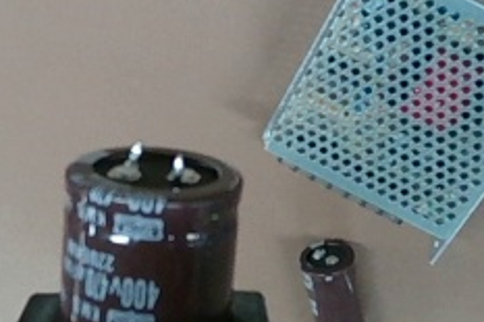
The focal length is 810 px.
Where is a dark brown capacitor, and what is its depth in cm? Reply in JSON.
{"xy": [327, 260], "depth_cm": 43.0}
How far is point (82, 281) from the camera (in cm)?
13.2
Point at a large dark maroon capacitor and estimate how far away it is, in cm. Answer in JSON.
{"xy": [152, 212], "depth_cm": 12.6}
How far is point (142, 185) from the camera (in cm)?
13.4
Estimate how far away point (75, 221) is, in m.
0.13
